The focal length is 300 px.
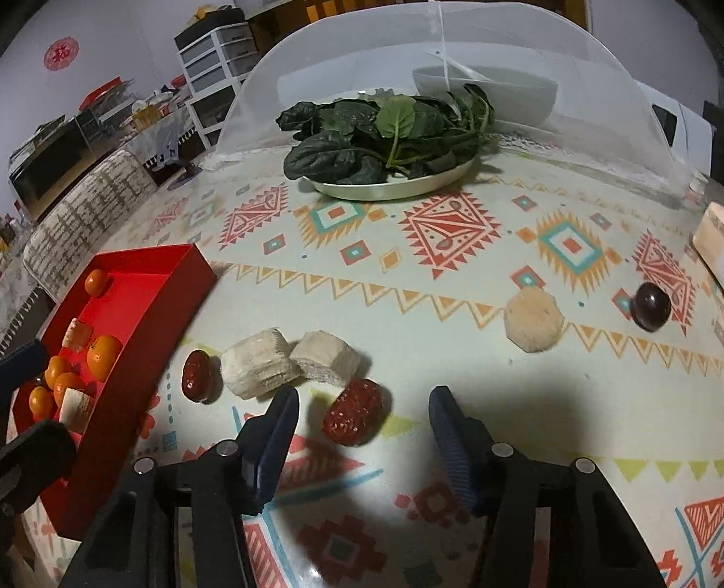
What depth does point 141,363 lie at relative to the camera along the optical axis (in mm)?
148

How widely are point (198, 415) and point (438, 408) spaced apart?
13.0cm

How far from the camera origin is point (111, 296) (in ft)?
0.799

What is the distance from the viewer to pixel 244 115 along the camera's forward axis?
1.281ft

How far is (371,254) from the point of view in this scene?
195mm

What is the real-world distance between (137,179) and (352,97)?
591 millimetres

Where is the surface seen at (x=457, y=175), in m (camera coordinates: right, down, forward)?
(0.079, -0.100, 0.225)

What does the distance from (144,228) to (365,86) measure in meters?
0.412

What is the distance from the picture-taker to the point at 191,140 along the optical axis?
1.253 m

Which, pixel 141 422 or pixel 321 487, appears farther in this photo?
pixel 141 422

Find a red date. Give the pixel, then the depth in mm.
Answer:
[354, 410], 112 mm

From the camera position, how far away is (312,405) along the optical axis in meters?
0.134

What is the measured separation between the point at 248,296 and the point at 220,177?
28.7 centimetres

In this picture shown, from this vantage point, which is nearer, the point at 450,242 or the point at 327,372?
the point at 327,372

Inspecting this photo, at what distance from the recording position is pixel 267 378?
126mm

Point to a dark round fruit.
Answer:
(649,306)

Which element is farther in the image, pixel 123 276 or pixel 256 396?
pixel 123 276

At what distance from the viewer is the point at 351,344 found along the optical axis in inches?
6.01

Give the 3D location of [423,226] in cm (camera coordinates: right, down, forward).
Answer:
(4.4, -4.8, 20.6)
